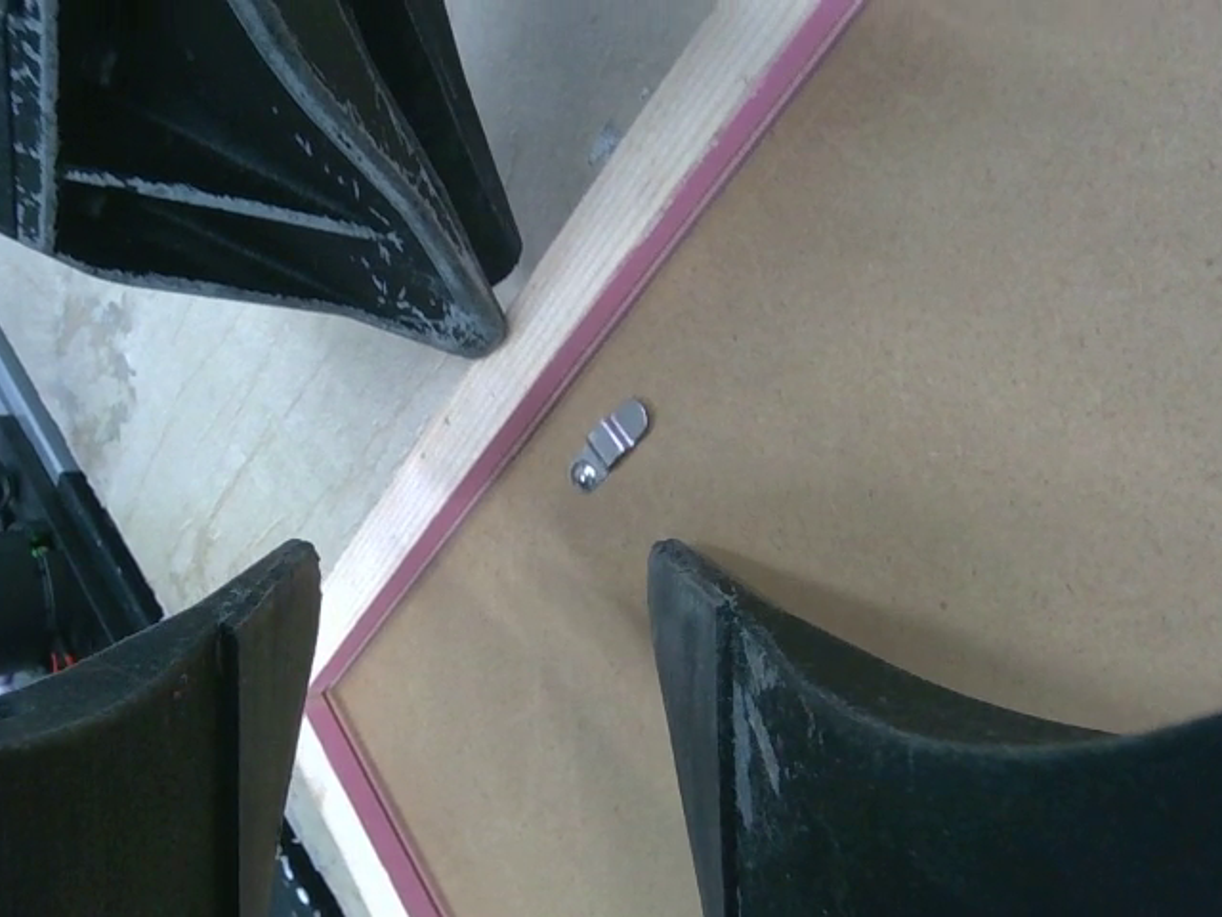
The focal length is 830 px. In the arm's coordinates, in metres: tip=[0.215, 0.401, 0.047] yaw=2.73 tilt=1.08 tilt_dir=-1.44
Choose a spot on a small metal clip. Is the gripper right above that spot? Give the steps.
Small metal clip: at (621, 428)
Where the gripper would land: (582, 542)
Offset right in the image: about 0.009 m
Offset up in the image: about 0.024 m
Image right, in the arm's axes = (cos(yaw), sin(yaw)) = (cos(2.73), sin(2.73)) = (-0.916, 0.400)
Image up, in the arm's axes = (-sin(yaw), cos(yaw)) = (-0.400, -0.916)
Move = offset right * image right + offset up * image up = 0.009 * (-0.916, 0.400) + 0.024 * (-0.400, -0.916) = (-0.018, -0.018) m
Target = tip + move = (0.215, 0.401) + (-0.018, -0.018) = (0.197, 0.383) m
Distance to move = sqrt((-0.018)^2 + (-0.018)^2) = 0.025 m
Lined up (within 0.02 m)? 0.025 >= 0.02, so no
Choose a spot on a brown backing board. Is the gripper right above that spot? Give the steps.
Brown backing board: at (946, 348)
Where the gripper would land: (582, 542)
Offset right in the image: about 0.066 m
Offset up in the image: about 0.036 m
Image right, in the arm's axes = (cos(yaw), sin(yaw)) = (cos(2.73), sin(2.73)) = (-0.916, 0.400)
Image up, in the arm's axes = (-sin(yaw), cos(yaw)) = (-0.400, -0.916)
Move = offset right * image right + offset up * image up = 0.066 * (-0.916, 0.400) + 0.036 * (-0.400, -0.916) = (-0.075, -0.007) m
Target = tip + move = (0.215, 0.401) + (-0.075, -0.007) = (0.140, 0.394) m
Distance to move = sqrt((-0.075)^2 + (-0.007)^2) = 0.075 m
Lined up (within 0.02 m)? 0.075 >= 0.02, so no
